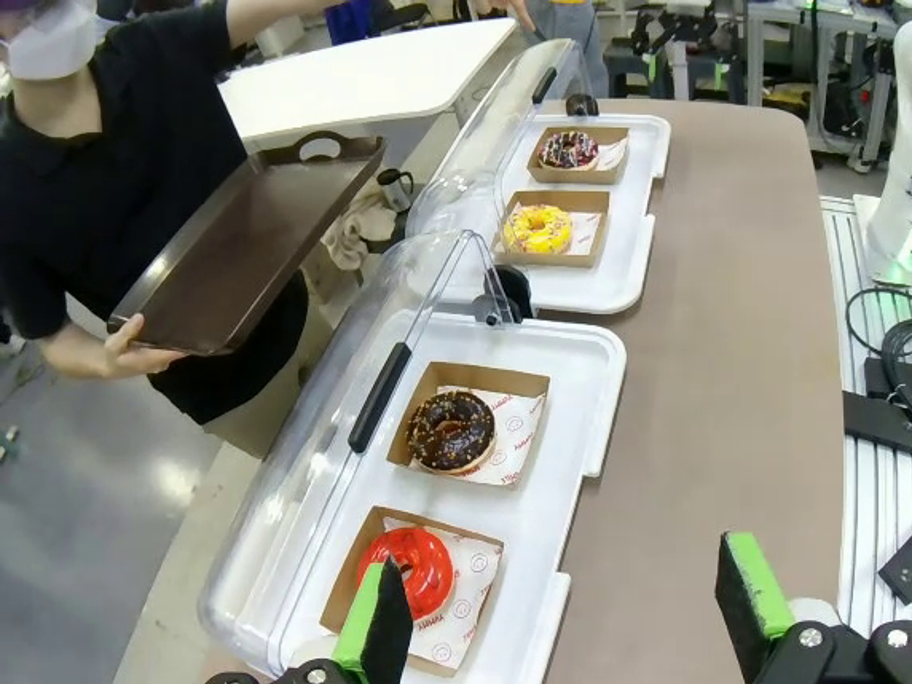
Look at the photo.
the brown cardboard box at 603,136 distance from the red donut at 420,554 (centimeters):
71
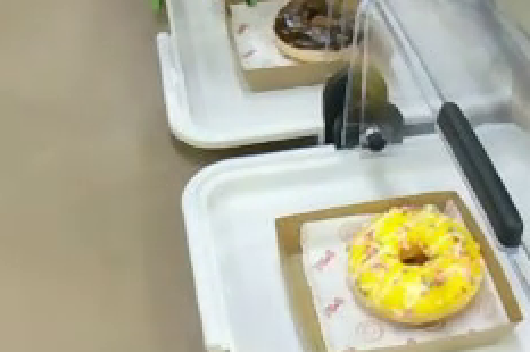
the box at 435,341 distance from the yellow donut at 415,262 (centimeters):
7
